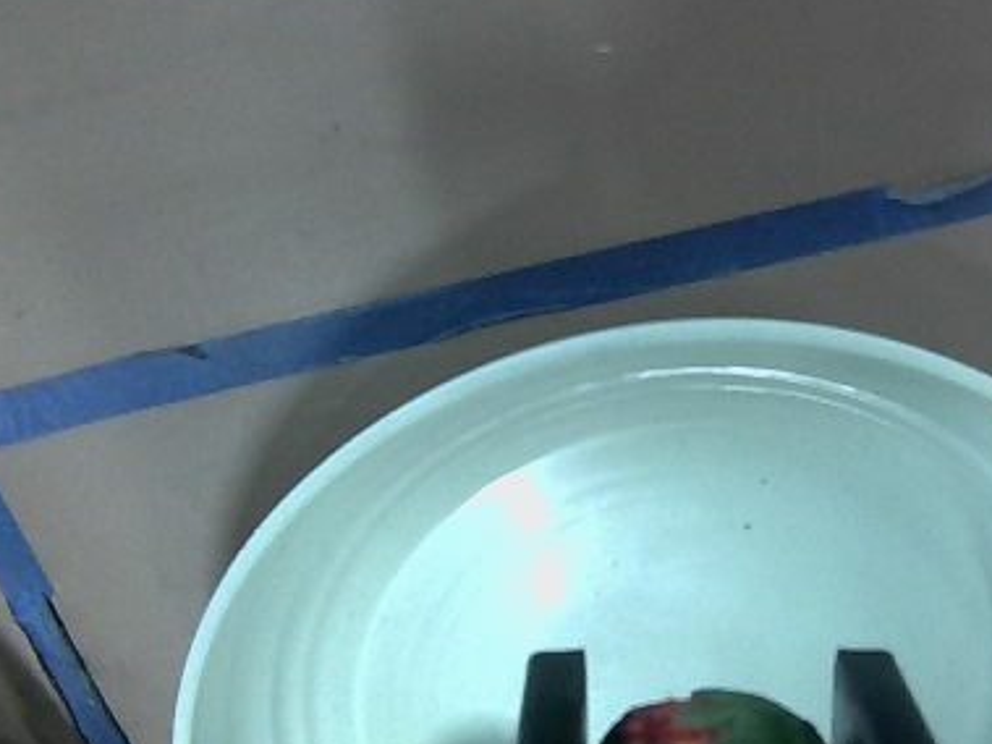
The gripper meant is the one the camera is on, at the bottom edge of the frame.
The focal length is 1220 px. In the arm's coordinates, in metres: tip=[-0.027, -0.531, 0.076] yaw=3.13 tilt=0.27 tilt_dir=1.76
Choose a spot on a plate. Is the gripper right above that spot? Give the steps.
Plate: pixel (692, 501)
Where the gripper would land: (716, 717)
Error right in the picture ≈ 0.002 m
Error up in the picture ≈ -0.009 m (measured parallel to the ground, though from here the point appears above the landing spot)
Picture right, in the arm's axes = (cos(yaw), sin(yaw)) = (cos(3.13), sin(3.13)) = (-1.000, 0.012)
Picture up, in the arm's axes = (-sin(yaw), cos(yaw)) = (-0.012, -1.000)
Move = error right × picture right + error up × picture up = 0.002 × (-1.000, 0.012) + (-0.009) × (-0.012, -1.000) = (-0.002, 0.009) m
Goal = tip + move = (-0.027, -0.531) + (-0.002, 0.009) = (-0.029, -0.522) m
Length of the move = √((-0.002)² + 0.009²) = 0.009 m
Lined up (within 0.02 m)? 0.009 < 0.02, so yes
